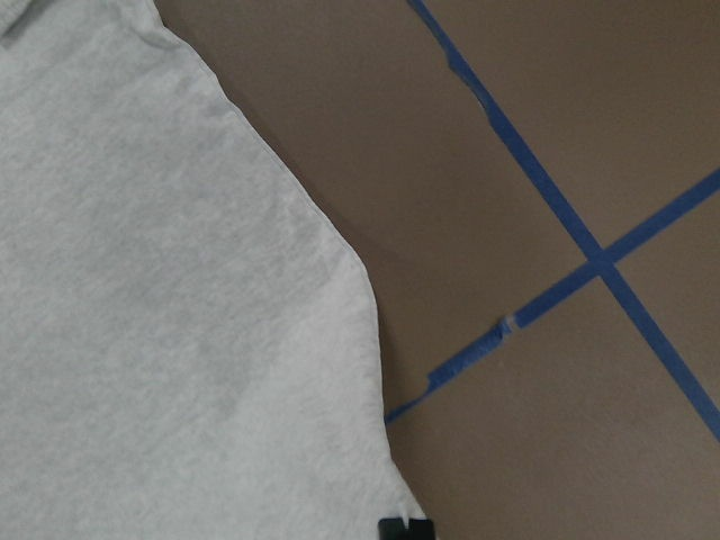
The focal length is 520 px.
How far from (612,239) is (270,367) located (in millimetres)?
208

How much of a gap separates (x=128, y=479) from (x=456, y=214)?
24.6 cm

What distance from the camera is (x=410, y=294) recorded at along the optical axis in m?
0.305

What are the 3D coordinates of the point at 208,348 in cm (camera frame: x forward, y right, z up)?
(30.4, -8.9, -4.7)

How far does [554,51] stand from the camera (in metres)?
0.302

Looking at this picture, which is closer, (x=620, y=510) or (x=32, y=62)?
(x=620, y=510)

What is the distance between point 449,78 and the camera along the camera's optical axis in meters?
0.306

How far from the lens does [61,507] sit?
0.302 metres

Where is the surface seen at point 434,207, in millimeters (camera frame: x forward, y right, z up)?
(305, 43, 36)

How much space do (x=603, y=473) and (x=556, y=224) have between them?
0.145m

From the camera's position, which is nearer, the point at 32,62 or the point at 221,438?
the point at 221,438

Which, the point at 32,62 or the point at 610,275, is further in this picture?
the point at 32,62

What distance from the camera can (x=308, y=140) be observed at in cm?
31.0

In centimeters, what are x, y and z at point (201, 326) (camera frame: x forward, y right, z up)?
(30.5, -9.3, -3.4)

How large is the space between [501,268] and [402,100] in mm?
114

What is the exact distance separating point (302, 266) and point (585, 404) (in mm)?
181

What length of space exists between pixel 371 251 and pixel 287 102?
10.2cm

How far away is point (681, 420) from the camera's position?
0.294m

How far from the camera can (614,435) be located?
297mm

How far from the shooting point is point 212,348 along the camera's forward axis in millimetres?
303

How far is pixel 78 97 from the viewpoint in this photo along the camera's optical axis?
317 millimetres
